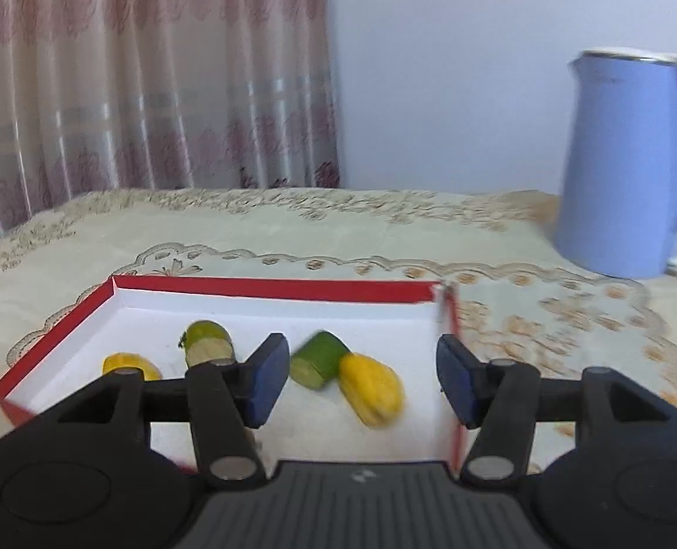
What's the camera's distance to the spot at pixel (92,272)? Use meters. It's roughly 0.480 meters from the lens.
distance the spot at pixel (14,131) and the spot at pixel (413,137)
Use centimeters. roughly 107.7 centimeters
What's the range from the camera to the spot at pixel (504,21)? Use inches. 37.5 inches or so.
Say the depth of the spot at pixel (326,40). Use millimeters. 1255 millimeters.
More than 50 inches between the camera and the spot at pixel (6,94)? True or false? False
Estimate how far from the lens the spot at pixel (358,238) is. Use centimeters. Estimated at 51.4 centimeters.
